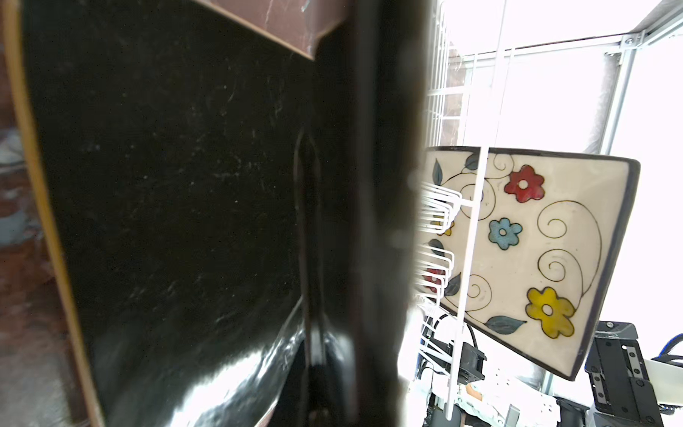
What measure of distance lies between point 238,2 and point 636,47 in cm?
95.0

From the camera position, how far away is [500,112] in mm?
808

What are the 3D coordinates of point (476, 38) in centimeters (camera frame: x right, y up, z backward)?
(34.5, 41.9, -65.2)

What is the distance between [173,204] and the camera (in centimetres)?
10.2

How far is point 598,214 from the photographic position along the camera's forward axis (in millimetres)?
238

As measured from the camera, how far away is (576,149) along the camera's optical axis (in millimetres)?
740

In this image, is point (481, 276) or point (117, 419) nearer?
point (117, 419)

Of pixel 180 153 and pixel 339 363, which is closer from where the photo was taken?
pixel 339 363

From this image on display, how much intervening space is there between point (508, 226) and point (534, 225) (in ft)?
0.084

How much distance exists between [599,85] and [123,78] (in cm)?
100.8

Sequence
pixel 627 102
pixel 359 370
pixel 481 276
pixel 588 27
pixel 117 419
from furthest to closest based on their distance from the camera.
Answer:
1. pixel 627 102
2. pixel 588 27
3. pixel 481 276
4. pixel 117 419
5. pixel 359 370

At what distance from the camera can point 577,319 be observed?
0.258 meters

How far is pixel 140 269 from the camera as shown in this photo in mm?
96

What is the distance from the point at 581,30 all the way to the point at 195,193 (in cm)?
92.3

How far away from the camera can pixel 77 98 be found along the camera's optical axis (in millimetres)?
73

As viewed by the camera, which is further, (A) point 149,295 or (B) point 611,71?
(B) point 611,71

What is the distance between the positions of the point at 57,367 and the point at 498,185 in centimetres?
36.9

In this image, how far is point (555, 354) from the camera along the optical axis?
276 millimetres

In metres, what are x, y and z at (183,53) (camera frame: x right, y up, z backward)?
(-0.061, 0.058, -0.096)

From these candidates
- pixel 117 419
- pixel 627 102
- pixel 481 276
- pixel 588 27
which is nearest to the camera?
pixel 117 419

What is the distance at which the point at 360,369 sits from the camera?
7.8 cm

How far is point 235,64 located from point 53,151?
73mm

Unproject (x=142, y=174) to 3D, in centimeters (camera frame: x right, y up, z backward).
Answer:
(-7.3, 1.3, -9.1)
